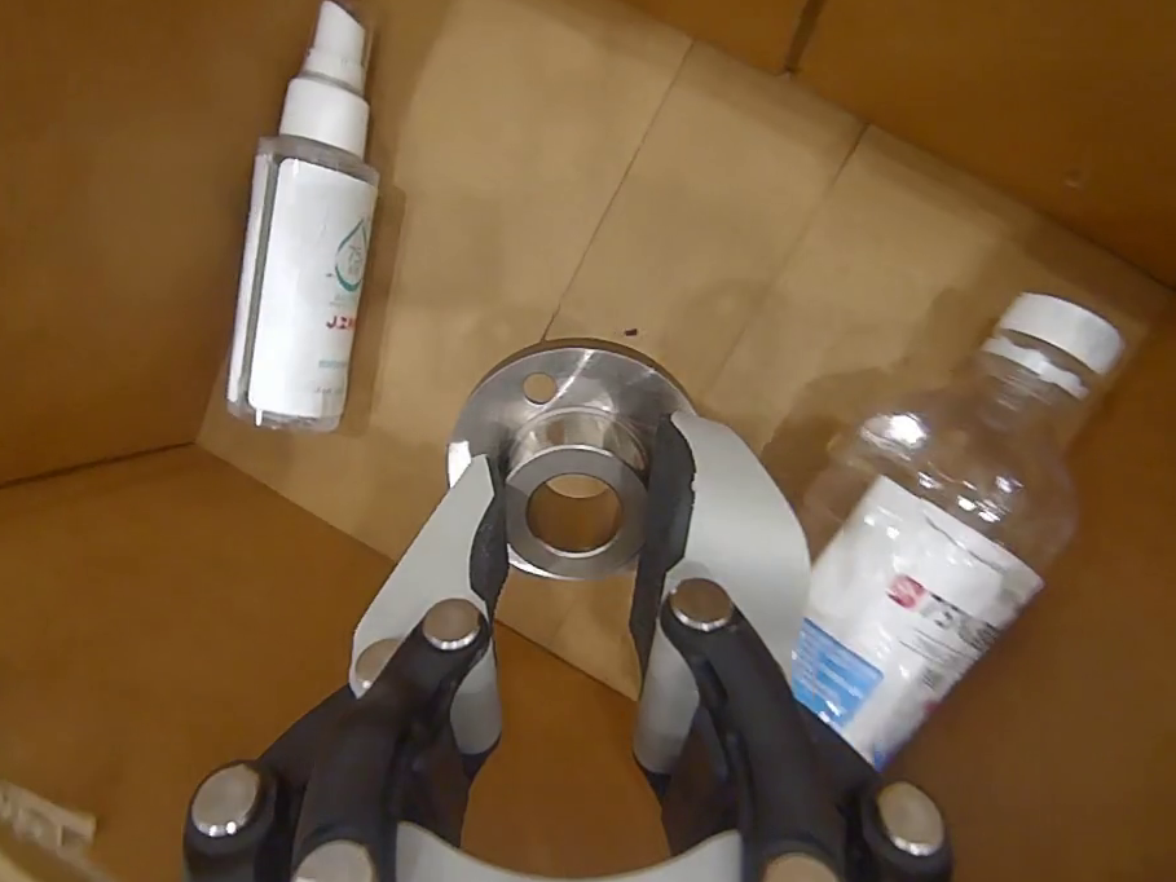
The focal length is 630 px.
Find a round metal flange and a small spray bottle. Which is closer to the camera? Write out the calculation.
Round metal flange: at (569, 458), depth ~ 12.9 cm
Small spray bottle: at (308, 291), depth ~ 20.1 cm
Compare the depths: 12.9 < 20.1
Closer to the camera: round metal flange
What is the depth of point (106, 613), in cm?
16.7
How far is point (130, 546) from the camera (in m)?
0.191
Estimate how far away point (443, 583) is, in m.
0.097
